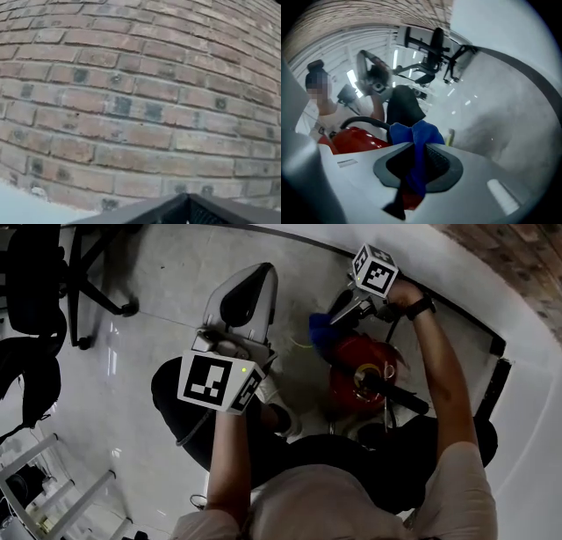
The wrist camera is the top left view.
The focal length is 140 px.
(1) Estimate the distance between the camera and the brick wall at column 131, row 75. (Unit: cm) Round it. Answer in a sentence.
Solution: The brick wall at column 131, row 75 is at a depth of 35 centimetres.
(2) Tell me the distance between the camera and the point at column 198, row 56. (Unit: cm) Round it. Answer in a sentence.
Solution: Measured from the camera, the point at column 198, row 56 is 36 centimetres away.
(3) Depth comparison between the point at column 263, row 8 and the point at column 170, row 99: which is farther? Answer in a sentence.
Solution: Comparing how far the point at column 263, row 8 and the point at column 170, row 99 are from the camera, the farther is the point at column 263, row 8.
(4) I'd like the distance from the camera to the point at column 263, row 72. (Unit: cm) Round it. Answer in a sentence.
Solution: Seen from the camera, the point at column 263, row 72 lies at a depth of 35 centimetres.
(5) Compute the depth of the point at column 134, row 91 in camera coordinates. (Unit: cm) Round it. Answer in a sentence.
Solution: The camera sees the point at column 134, row 91 at a depth of 34 centimetres.
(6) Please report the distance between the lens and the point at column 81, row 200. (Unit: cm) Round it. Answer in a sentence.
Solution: The camera is separated from the point at column 81, row 200 by 29 centimetres.
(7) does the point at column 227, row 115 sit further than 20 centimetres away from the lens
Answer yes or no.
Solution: yes
